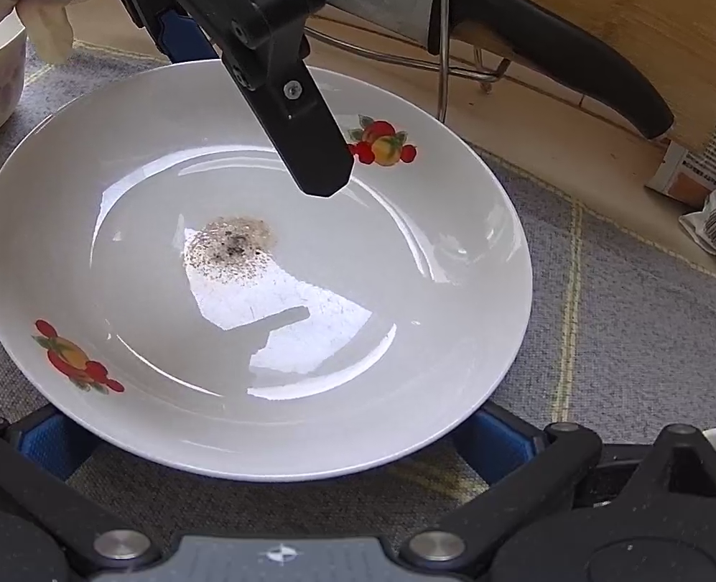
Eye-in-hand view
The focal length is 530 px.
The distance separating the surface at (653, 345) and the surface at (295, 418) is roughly 16.5 centimeters.
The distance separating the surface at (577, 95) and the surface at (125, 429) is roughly 35.4 centimeters.
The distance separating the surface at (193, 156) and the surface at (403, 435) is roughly 12.2 centimeters.
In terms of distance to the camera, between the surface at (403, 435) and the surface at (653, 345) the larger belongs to the surface at (653, 345).
